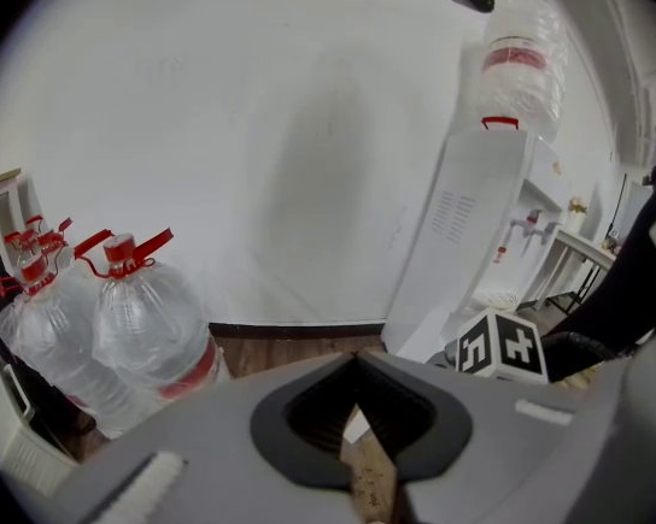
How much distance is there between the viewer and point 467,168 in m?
0.349

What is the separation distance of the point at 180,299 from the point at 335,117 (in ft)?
1.762

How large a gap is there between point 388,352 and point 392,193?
24.22 inches

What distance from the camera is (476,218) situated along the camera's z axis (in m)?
0.323

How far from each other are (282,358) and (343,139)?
2.430ft

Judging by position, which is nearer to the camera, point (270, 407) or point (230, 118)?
point (270, 407)

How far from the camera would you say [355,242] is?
0.556 meters

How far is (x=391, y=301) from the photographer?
0.697 metres

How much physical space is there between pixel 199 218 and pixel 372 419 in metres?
0.582

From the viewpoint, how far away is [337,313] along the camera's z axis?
686 mm

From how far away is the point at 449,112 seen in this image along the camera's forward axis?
38.1cm

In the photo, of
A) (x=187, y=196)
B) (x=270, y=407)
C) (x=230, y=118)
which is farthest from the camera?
(x=187, y=196)

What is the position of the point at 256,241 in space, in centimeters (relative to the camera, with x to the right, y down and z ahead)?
(-21.0, -6.0, 51.7)

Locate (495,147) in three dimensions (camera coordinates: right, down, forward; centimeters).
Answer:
(35.3, -25.5, 25.9)

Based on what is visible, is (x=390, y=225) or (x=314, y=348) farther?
(x=314, y=348)

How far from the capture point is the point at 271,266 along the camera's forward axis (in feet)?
1.840

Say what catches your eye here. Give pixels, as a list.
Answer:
- white water dispenser (460,236)
- bottle (521,75)

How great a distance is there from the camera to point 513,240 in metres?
0.312
